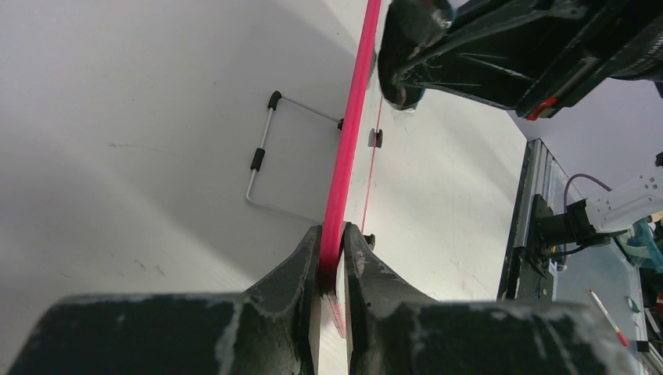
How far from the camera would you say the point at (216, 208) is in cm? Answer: Roughly 34 centimetres.
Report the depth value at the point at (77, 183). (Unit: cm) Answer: The depth is 28 centimetres.
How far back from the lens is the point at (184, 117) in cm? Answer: Close to 35 centimetres.
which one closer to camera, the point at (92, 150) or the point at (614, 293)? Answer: The point at (92, 150) is in front.
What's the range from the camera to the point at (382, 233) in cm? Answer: I'd estimate 47 centimetres.
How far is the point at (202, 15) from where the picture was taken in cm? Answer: The camera is 40 centimetres from the point at (202, 15).
